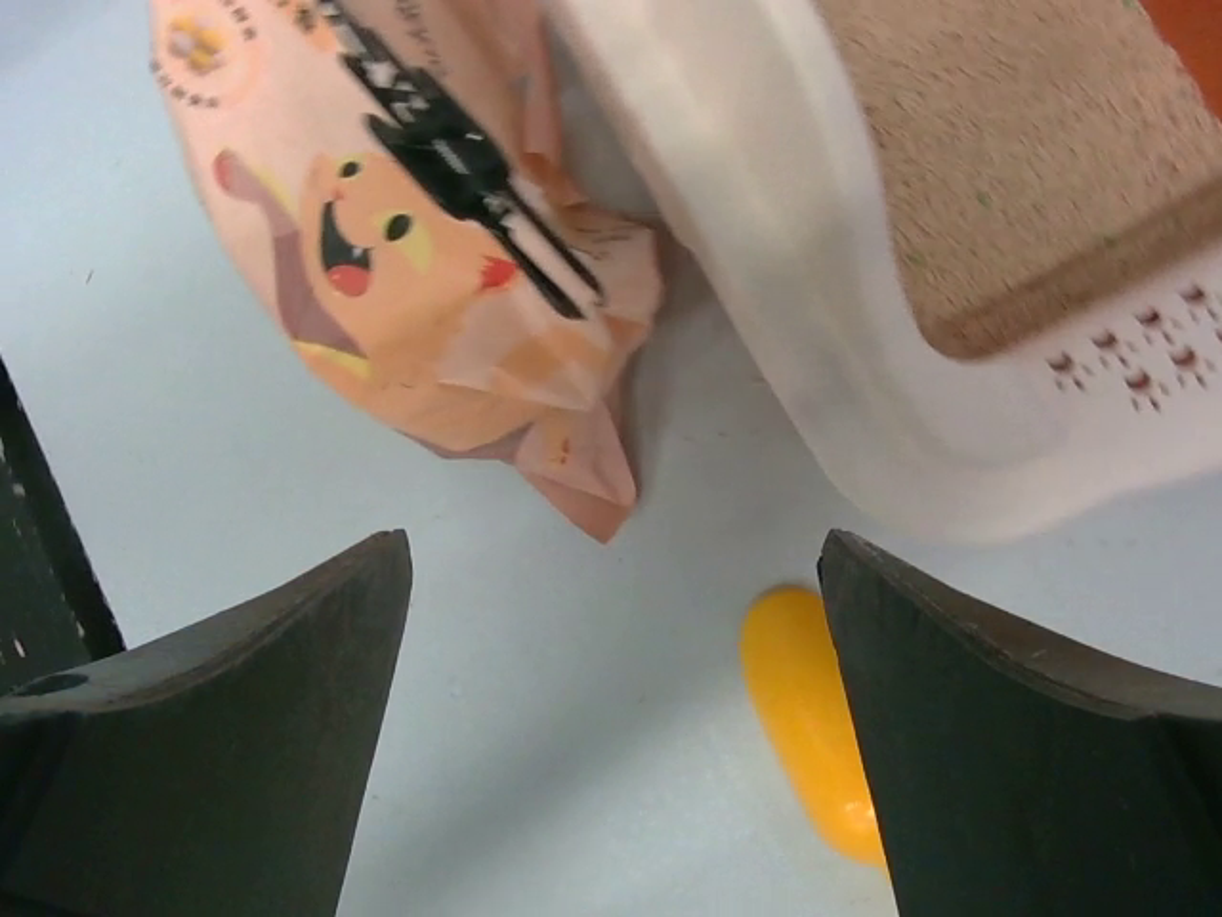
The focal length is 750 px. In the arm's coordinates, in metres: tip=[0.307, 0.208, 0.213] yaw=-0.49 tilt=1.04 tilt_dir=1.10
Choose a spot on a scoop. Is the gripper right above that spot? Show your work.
Scoop: pixel (814, 725)
Going straight down, the gripper lands at: (637, 562)
Offset right in the image ≈ 0.072 m
Offset up in the image ≈ -0.067 m
Image right, in the arm's axes = (cos(yaw), sin(yaw)) = (cos(-0.49), sin(-0.49)) = (0.882, -0.471)
Image up, in the arm's axes = (-sin(yaw), cos(yaw)) = (0.471, 0.882)
Move = offset right × image right + offset up × image up = 0.072 × (0.882, -0.471) + (-0.067) × (0.471, 0.882) = (0.032, -0.093) m
Target = tip + move = (0.307, 0.208) + (0.032, -0.093) = (0.339, 0.115) m
Distance to move = √(0.032² + (-0.093)²) = 0.098 m
Lined up (within 0.02 m)? 0.098 ≥ 0.02, so no
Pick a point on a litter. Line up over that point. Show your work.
Litter: pixel (993, 153)
Going straight down, the gripper lands at: (637, 562)
Offset right in the image ≈ 0.165 m
Offset up in the image ≈ 0.183 m
Image right, in the arm's axes = (cos(yaw), sin(yaw)) = (cos(-0.49), sin(-0.49)) = (0.882, -0.471)
Image up, in the arm's axes = (-sin(yaw), cos(yaw)) = (0.471, 0.882)
Move = offset right × image right + offset up × image up = 0.165 × (0.882, -0.471) + 0.183 × (0.471, 0.882) = (0.232, 0.084) m
Target = tip + move = (0.307, 0.208) + (0.232, 0.084) = (0.539, 0.292) m
Distance to move = √(0.232² + 0.084²) = 0.247 m
Already lined up (within 0.02 m)? 0.247 ≥ 0.02, so no
